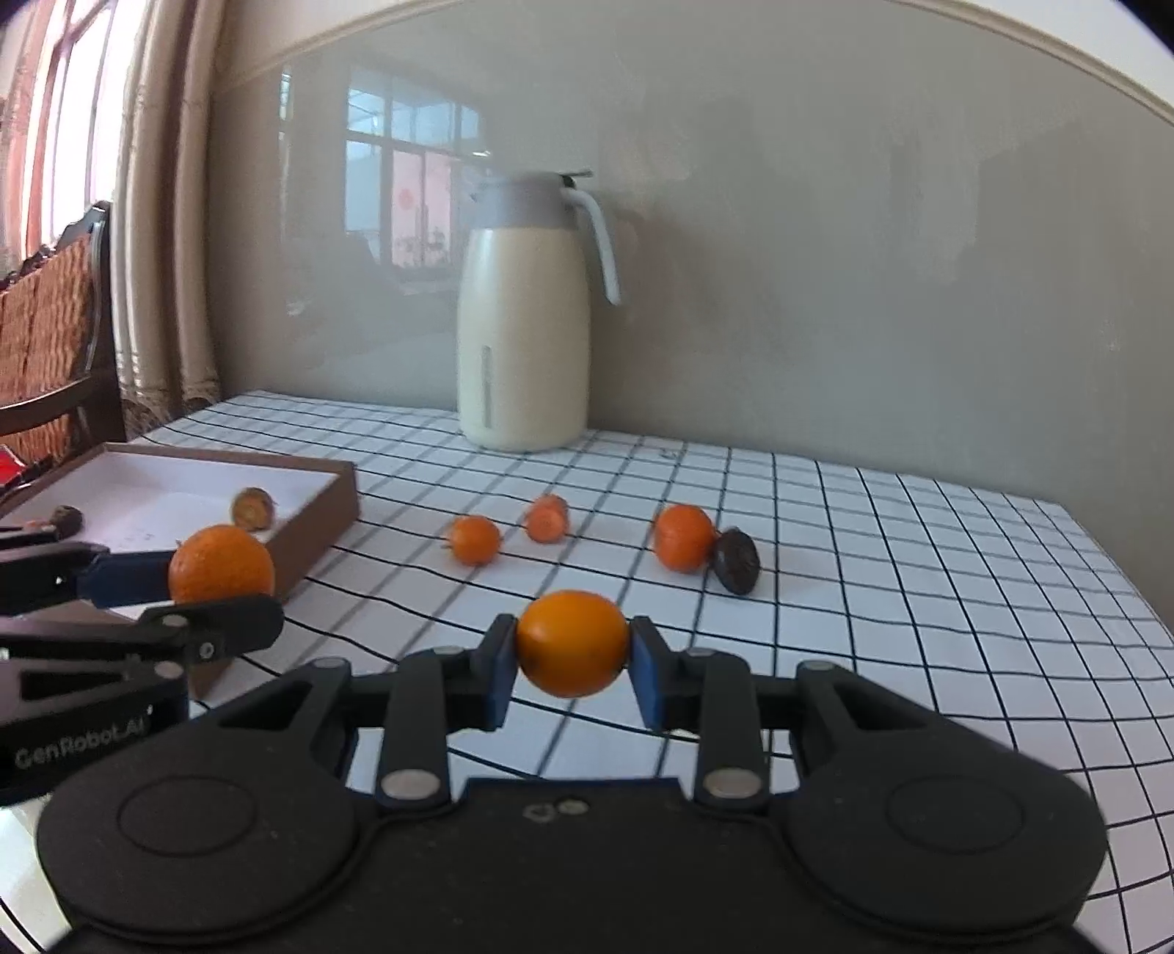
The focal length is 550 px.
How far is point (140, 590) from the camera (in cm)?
14.8
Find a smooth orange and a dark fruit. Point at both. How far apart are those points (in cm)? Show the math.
Smooth orange: at (572, 634), depth ≈ 13.2 cm
Dark fruit: at (735, 561), depth ≈ 33.0 cm
Gap in the image plane ≈ 10.0 cm
Depth gap = 33.0 − 13.2 = 19.8 cm
Straight-line distance = √(gap in the image plane² + depth gap²) = √(10.0² + 19.8²) = 22.2 cm
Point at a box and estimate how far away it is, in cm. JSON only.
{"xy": [140, 494], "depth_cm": 41.3}
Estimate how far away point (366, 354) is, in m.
0.699
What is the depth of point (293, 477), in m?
0.399
